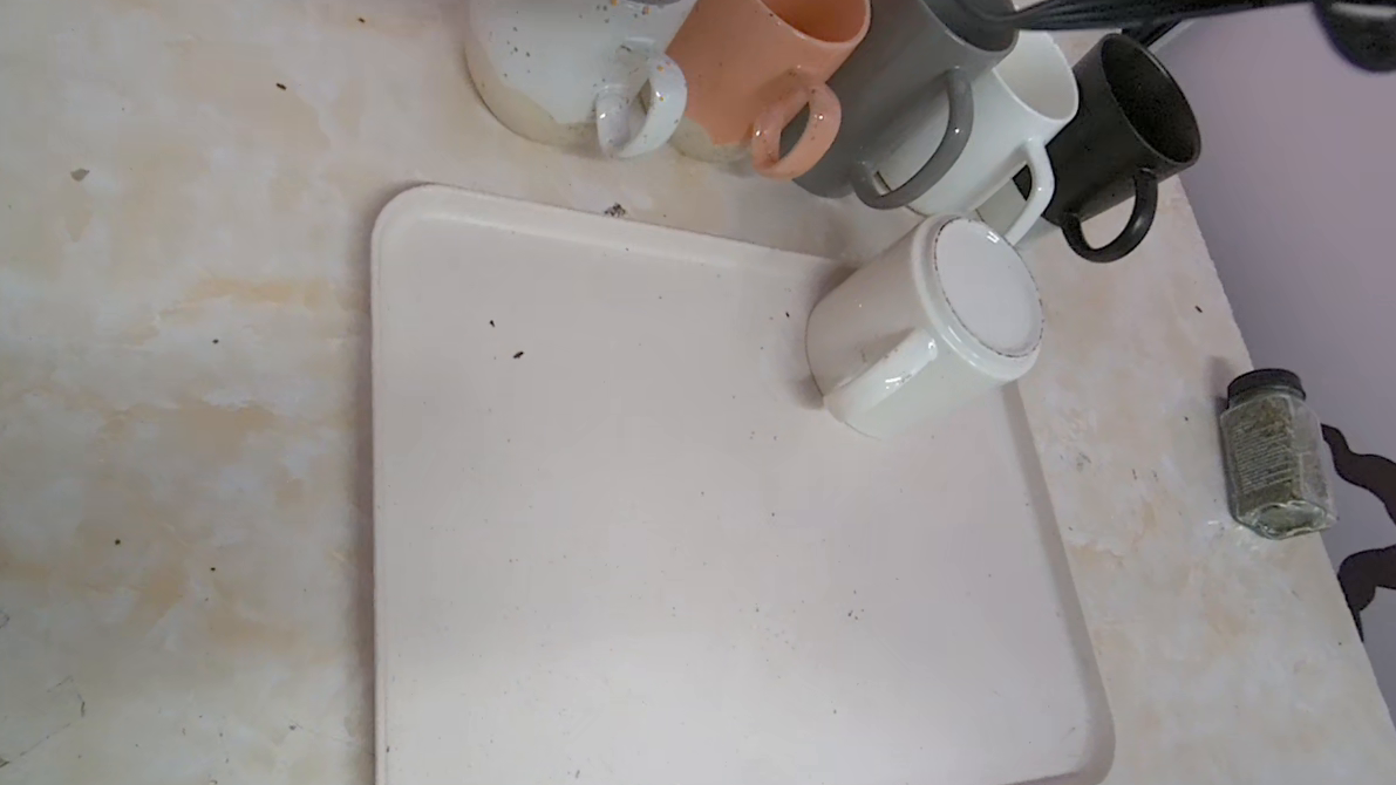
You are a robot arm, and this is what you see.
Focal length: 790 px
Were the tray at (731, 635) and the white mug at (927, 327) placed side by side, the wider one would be the tray.
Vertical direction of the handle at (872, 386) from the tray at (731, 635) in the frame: up
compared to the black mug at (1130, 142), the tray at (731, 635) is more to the left in this shot.
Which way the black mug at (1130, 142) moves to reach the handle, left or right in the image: left.
